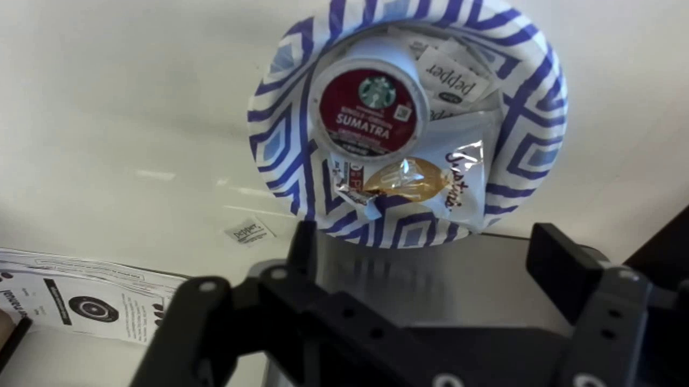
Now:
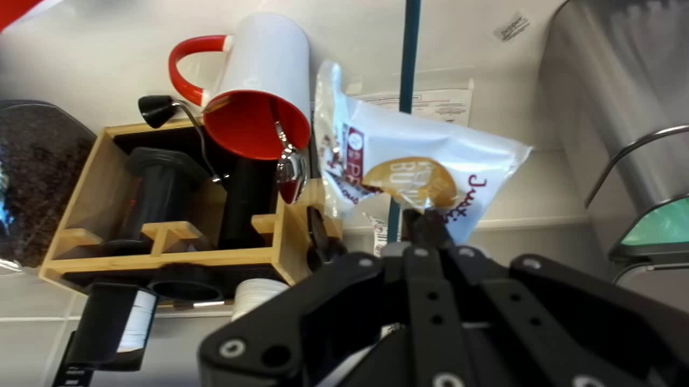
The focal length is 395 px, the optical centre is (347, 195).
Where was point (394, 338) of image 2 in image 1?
on the gripper
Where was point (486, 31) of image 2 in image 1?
[218, 229]
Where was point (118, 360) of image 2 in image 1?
out of view
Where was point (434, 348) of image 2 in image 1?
on the gripper
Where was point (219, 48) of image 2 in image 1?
out of view
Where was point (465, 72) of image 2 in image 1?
[199, 263]
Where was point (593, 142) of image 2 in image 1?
out of view
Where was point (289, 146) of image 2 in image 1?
out of view
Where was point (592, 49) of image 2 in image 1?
hidden
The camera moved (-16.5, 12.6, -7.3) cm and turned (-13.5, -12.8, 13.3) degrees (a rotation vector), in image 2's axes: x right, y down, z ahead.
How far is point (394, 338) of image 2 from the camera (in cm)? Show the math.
In image 1: it moves with the camera, so can't triangulate
Depth by eye: about 9.1 cm
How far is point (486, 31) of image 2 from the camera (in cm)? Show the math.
In image 1: (218, 229)
Lens distortion: small
With the camera's turn undone = (218, 229) rotated by (13.5, 12.8, -13.3) degrees = (310, 154)
Disparity in x = 310 - 486 = -176 px
Pixels from centre = 310 - 347 = -37 px
Depth = (focal length * move right - pixels from centre * move ahead) / disparity = (395 * (-16.5) - (-37) * (-7.3)) / (-176) = (-6517.5 - 270.1) / (-176) = -6787.6 / (-176) = 38.6 cm
